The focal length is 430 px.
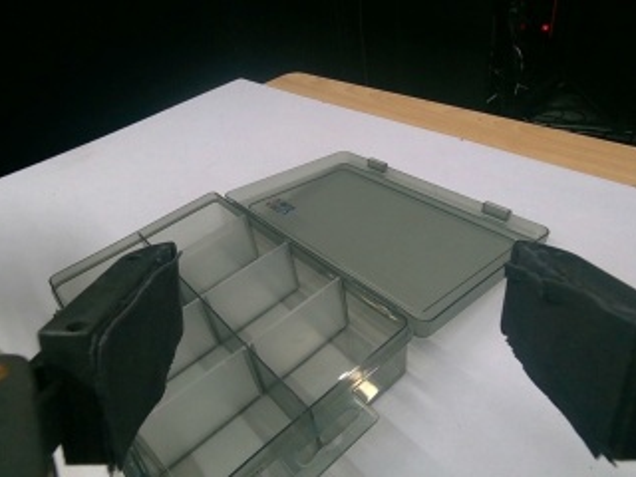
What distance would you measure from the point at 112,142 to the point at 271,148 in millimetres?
230

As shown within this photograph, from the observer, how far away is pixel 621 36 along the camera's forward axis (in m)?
1.463

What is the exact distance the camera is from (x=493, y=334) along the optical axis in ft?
0.808

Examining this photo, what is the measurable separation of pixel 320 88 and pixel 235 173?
274 millimetres

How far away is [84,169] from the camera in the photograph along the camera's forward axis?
0.497 metres

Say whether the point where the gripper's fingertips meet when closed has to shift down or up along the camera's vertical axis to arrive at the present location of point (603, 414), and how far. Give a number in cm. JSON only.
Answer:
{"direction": "down", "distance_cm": 2.1}

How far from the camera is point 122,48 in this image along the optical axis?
3.052ft

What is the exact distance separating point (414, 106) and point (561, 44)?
63.90 inches

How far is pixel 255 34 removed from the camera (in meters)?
1.218

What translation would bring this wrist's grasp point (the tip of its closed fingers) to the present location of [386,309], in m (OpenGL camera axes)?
(0.029, -0.029, -0.106)

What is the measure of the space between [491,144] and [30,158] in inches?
33.62

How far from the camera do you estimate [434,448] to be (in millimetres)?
203

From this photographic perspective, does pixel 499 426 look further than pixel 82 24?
No

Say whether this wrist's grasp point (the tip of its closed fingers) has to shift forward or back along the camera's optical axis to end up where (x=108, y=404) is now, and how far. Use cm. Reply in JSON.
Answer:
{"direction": "back", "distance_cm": 5.0}

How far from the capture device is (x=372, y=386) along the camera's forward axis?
0.218m

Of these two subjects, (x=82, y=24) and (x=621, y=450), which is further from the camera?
(x=82, y=24)

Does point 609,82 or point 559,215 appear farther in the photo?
point 609,82

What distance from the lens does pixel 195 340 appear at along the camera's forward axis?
0.254 m

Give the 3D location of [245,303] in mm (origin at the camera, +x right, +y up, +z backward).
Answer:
(-45, -40, -269)

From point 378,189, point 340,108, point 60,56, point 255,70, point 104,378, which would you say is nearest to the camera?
point 104,378

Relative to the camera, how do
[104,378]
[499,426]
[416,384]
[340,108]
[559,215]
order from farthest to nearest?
[340,108] > [559,215] > [416,384] > [499,426] > [104,378]

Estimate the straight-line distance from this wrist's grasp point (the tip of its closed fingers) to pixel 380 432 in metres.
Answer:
0.136

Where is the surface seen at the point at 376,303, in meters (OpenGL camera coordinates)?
(0.030, -0.033, -0.224)

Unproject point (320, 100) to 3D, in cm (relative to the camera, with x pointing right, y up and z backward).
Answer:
(0.4, 19.3, -60.5)

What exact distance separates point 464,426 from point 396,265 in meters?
0.115

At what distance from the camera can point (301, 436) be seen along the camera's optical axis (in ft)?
0.577
